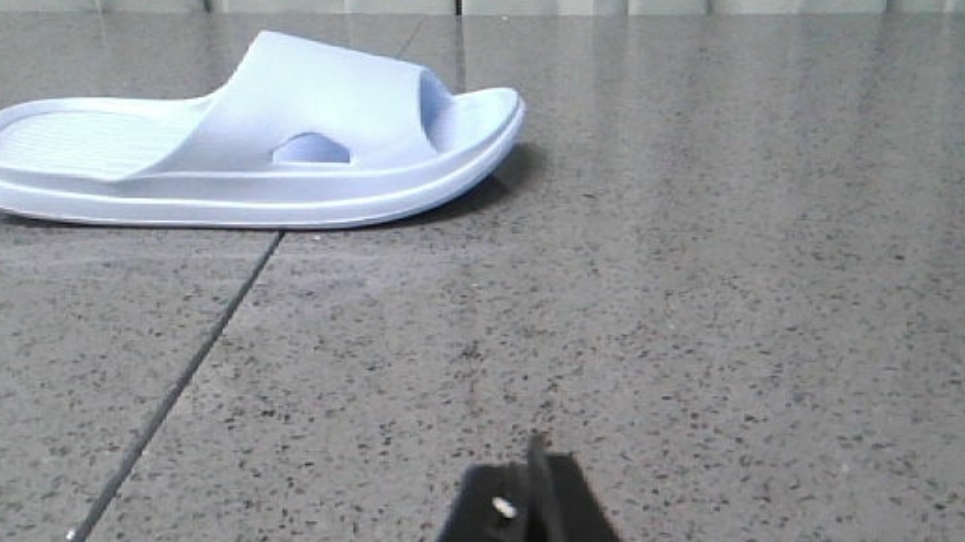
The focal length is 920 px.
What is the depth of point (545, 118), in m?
0.50
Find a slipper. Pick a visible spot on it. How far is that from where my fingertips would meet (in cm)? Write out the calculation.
Where the fingertips would meet: at (530, 534), depth: about 11.7 cm
Slipper: at (322, 135), depth: about 36.8 cm
Ahead = object depth - fingertip depth = 36.8 - 11.7 = 25.1 cm
Right of the fingertips: about -7.7 cm
Down from the fingertips: about -9.0 cm
Total distance = sqrt(ahead^2 + right^2 + down^2) = sqrt(25.1^2 + (-7.7)^2 + (-9.0)^2) = 27.8 cm
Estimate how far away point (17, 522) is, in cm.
22.8
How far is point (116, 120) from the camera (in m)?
0.42
